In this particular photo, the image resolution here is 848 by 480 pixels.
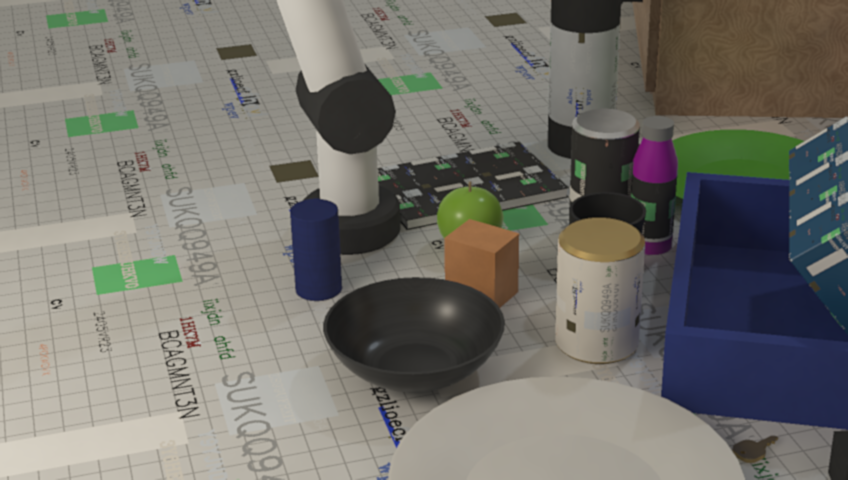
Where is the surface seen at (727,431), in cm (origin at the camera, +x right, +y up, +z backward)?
(24.7, -15.6, -119.8)

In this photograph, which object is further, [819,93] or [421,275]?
[819,93]

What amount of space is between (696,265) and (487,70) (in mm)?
543

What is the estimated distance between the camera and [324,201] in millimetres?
1380

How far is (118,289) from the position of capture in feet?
4.641

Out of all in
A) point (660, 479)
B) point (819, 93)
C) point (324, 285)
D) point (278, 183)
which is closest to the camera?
point (660, 479)

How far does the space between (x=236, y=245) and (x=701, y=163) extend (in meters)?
0.520

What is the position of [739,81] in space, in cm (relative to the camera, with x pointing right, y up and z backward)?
(36.9, 18.5, -172.0)

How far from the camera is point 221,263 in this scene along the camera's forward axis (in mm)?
1455

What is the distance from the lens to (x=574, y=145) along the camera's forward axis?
1.444m

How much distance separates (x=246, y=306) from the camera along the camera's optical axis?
54.44 inches

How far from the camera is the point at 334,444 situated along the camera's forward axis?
3.911ft

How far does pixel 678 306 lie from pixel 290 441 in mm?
340

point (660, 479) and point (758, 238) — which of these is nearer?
point (660, 479)

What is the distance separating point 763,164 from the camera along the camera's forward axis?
161.8cm

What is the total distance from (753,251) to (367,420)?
0.459 metres

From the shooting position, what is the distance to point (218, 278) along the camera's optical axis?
4.690 ft
